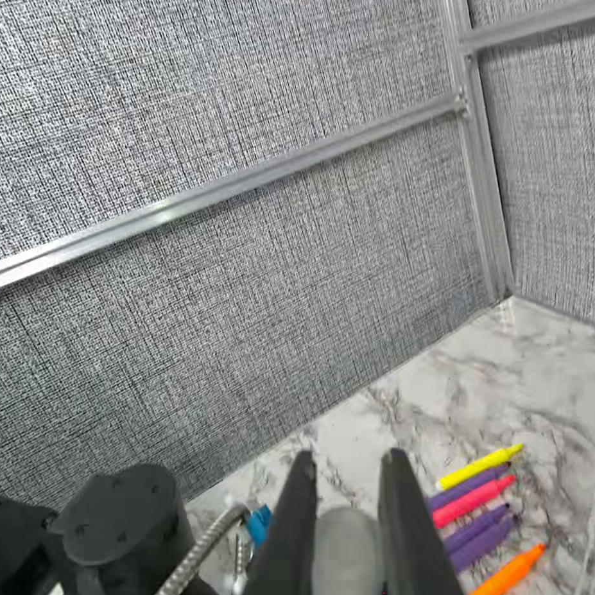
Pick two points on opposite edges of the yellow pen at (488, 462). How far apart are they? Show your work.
Actual size ≈ 12.1 cm
Endpoints: (437, 488), (523, 445)
Size in pixels = √((523 - 437)² + (488 - 445)²) = 96 px
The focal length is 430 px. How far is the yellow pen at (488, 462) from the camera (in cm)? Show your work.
Depth = focal length · actual size / size in pixels = 430 · 12.1 / 96 = 54.2 cm
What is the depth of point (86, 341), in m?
0.604
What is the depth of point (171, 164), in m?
0.622
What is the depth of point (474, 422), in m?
0.615
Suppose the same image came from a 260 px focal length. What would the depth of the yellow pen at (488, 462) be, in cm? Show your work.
Depth = focal length · actual size / size in pixels = 260 · 12.1 / 96 = 32.8 cm
